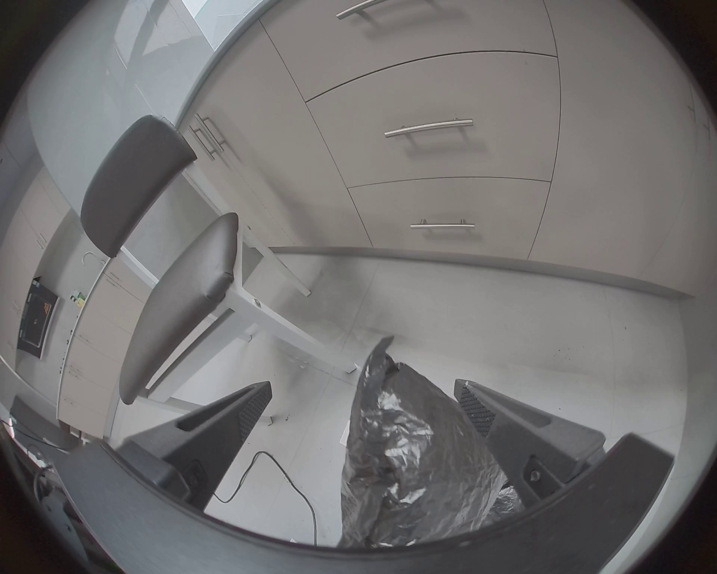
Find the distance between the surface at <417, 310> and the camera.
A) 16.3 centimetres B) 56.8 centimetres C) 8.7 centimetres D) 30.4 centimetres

B

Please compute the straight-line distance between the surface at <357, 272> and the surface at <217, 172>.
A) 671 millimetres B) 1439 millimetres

A

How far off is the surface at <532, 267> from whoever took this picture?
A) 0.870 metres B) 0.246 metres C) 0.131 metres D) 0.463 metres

D

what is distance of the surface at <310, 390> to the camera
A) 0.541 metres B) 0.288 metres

A

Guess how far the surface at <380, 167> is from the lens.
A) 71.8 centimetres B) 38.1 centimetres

B

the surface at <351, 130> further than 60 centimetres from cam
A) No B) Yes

A

